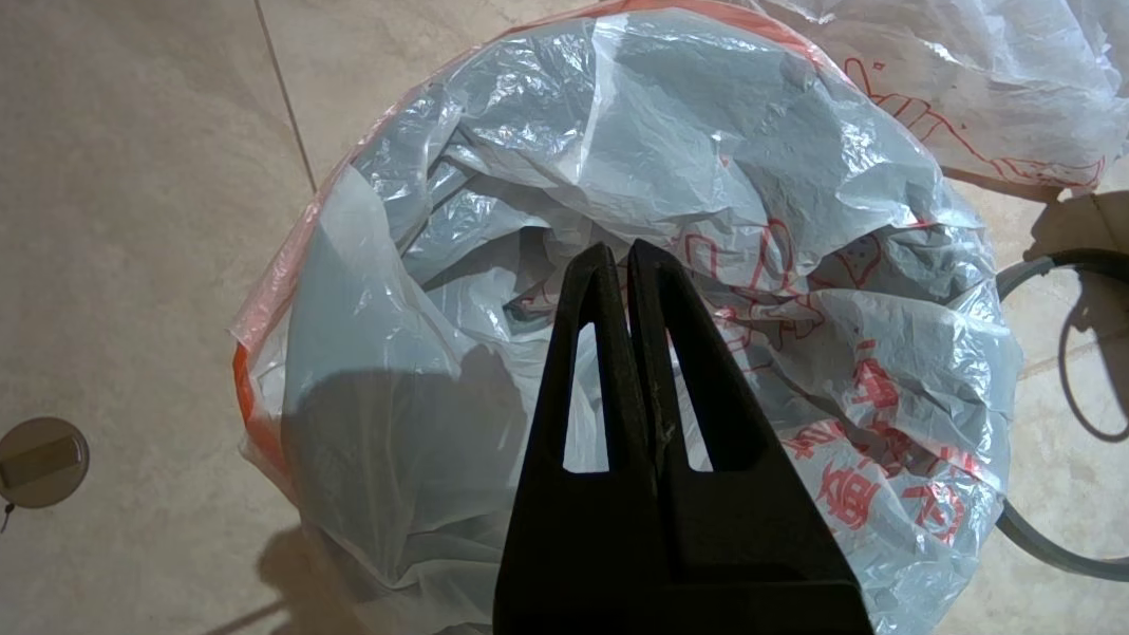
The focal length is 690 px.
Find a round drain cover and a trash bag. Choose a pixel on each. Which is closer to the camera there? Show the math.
Round drain cover: at (40, 459), depth ~ 46.2 cm
Trash bag: at (1003, 18), depth ~ 40.1 cm
Comparison: 40.1 < 46.2
Answer: trash bag
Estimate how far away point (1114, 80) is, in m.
0.451
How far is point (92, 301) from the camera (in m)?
0.487
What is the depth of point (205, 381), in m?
0.483
